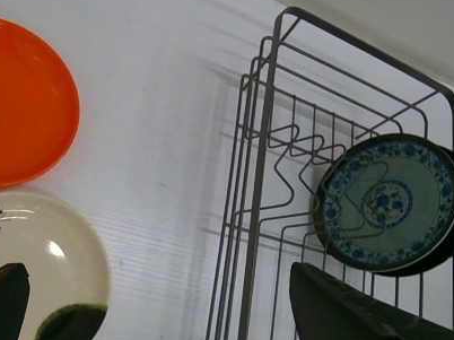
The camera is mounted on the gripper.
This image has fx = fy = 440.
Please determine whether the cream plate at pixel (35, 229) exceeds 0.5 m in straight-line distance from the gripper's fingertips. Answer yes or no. no
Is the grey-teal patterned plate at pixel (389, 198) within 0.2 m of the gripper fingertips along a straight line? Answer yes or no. no
